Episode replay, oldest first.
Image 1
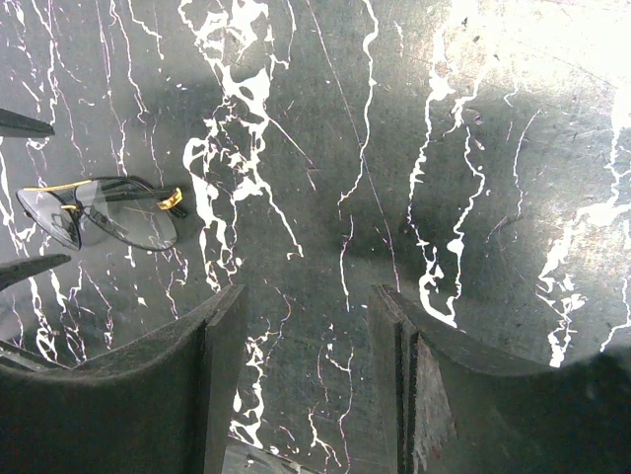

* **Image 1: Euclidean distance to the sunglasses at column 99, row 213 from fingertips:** 191 millimetres.
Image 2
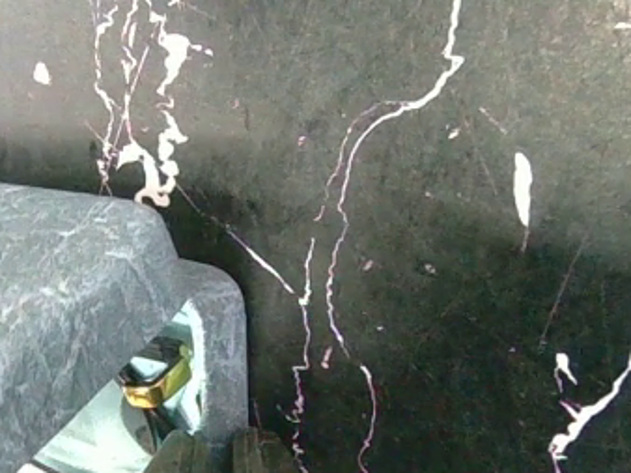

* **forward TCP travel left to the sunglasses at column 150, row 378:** 11 millimetres.
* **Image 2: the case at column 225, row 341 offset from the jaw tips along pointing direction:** 8 millimetres.
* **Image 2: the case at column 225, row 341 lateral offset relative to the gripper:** Right 5 millimetres.
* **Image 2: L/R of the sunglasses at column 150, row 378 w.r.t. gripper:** Left.
